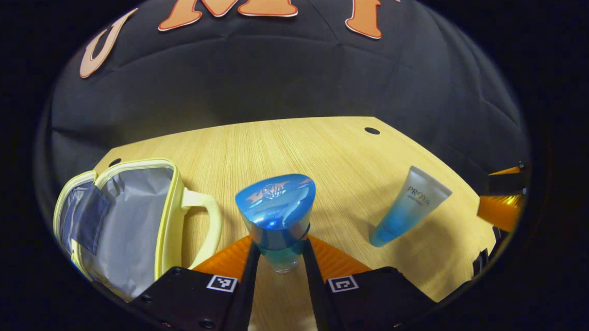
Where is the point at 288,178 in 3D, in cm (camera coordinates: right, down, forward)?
(-0.3, 0.9, 9.7)

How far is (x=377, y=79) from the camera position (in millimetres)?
493

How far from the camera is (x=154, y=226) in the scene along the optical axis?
17.9cm

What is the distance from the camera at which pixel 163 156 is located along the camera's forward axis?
0.35 m

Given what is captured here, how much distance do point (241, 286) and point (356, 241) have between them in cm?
19.2

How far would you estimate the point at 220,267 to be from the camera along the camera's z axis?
7.7 centimetres

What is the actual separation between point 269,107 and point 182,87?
283 millimetres

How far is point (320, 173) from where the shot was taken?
32.7 centimetres

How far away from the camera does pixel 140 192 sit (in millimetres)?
222

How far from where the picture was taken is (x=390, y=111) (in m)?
0.62

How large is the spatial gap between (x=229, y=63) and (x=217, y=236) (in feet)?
1.50

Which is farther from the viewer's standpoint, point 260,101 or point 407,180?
point 260,101

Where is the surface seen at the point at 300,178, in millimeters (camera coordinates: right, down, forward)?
(3, 9, 97)

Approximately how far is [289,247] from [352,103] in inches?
23.66

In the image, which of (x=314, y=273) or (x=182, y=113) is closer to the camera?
(x=314, y=273)

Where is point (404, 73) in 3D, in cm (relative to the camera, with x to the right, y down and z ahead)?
(49.8, -45.1, 49.3)

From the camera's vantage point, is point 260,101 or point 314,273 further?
point 260,101

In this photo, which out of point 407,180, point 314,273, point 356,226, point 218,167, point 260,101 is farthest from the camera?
point 260,101

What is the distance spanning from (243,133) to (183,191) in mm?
296

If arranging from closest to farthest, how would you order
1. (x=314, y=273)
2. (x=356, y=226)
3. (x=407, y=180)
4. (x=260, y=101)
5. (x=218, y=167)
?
(x=314, y=273) → (x=407, y=180) → (x=356, y=226) → (x=218, y=167) → (x=260, y=101)

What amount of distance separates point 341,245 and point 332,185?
0.13 metres

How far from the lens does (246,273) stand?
0.07 m

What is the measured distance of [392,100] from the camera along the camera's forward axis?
578 millimetres
